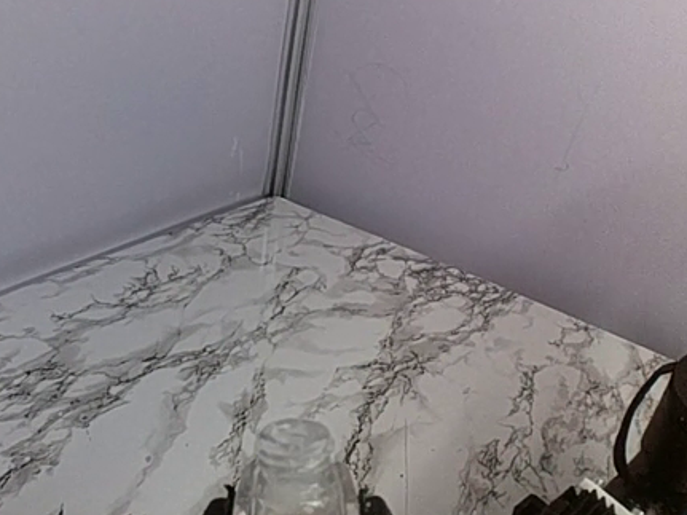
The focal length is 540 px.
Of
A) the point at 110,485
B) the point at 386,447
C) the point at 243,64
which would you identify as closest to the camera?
the point at 110,485

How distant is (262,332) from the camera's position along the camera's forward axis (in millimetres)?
543

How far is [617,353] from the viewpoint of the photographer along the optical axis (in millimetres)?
622

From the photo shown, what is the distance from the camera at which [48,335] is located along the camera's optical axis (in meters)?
0.465

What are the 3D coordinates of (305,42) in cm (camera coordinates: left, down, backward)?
(5.8, -34.9, -82.4)

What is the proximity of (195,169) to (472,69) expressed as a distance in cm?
42.4

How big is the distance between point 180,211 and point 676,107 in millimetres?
698

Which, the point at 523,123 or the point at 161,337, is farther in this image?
the point at 523,123

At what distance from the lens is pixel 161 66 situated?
62.6 centimetres

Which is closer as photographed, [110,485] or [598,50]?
[110,485]

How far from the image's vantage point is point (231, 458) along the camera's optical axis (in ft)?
1.279

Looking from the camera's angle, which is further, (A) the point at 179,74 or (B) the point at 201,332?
(A) the point at 179,74

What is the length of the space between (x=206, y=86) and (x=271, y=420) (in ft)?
1.590

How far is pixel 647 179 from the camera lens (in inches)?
25.10

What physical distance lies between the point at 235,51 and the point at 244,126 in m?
0.126

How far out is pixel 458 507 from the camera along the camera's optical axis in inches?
15.00

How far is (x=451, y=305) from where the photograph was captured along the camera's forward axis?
665 millimetres

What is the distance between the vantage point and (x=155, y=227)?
709 mm

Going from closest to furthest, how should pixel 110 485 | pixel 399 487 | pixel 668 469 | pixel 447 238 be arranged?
1. pixel 668 469
2. pixel 110 485
3. pixel 399 487
4. pixel 447 238

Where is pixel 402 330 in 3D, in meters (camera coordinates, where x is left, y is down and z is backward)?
(-0.066, 0.082, -0.595)

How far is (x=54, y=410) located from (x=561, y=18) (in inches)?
28.71

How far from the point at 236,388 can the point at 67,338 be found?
175 mm

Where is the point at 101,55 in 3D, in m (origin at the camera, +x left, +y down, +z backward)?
(0.275, -0.233, -0.543)
